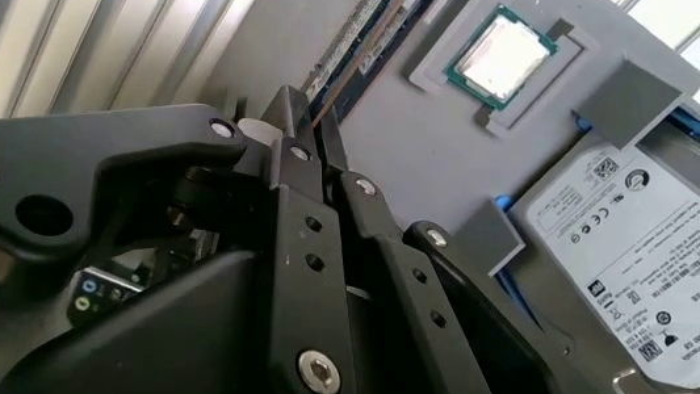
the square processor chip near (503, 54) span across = 0.037m
